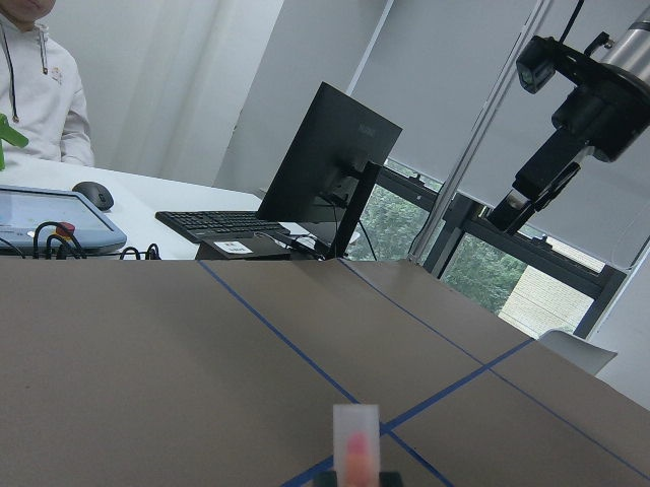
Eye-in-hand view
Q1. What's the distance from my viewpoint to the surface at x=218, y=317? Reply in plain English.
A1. The range from the camera to the surface at x=218, y=317 is 630 mm.

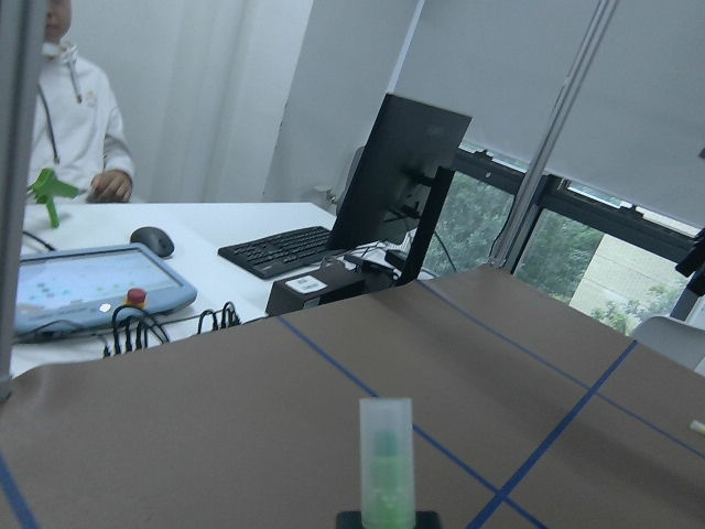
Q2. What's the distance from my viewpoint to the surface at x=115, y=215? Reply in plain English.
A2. The range from the camera to the surface at x=115, y=215 is 1108 mm.

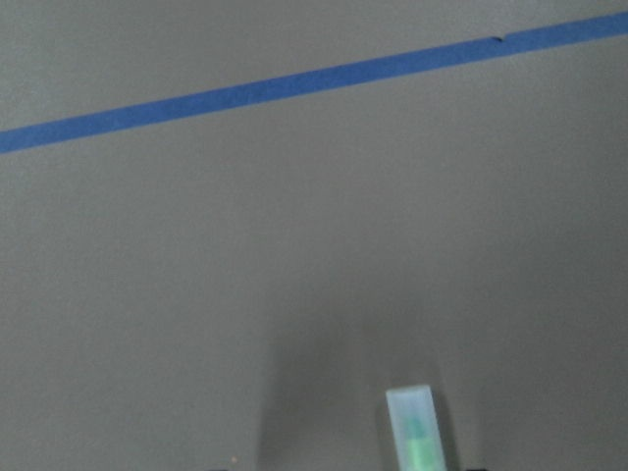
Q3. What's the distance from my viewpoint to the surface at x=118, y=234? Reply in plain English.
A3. The range from the camera to the surface at x=118, y=234 is 188 mm.

